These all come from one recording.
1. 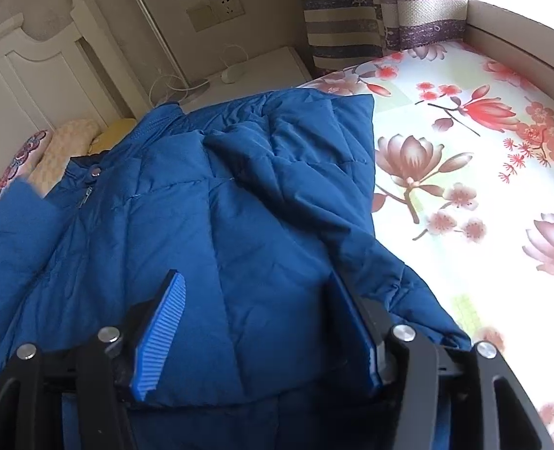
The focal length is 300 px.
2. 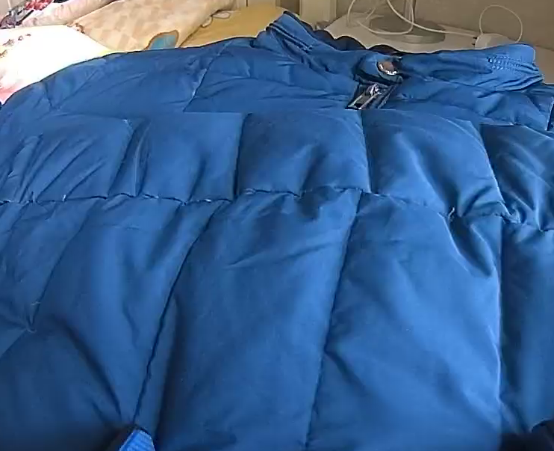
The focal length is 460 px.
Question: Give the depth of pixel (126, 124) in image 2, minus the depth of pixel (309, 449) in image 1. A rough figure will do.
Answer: 13 cm.

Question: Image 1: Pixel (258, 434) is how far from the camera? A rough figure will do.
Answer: 10 cm.

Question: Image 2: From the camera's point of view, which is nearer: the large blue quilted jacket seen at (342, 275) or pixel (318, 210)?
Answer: The large blue quilted jacket seen at (342, 275).

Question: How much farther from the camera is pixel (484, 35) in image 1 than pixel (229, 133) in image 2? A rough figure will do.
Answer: 4 cm.

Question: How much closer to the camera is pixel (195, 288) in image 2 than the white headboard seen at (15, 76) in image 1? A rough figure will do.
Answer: 63 cm.

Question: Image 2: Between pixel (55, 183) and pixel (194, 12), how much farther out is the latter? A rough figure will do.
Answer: 70 cm.

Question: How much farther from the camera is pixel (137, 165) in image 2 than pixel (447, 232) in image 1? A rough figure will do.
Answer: 4 cm.

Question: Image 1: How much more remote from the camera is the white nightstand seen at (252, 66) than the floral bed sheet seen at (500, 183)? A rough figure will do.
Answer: 70 cm.

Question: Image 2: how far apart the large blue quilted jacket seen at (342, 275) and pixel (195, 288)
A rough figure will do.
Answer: 4 cm.

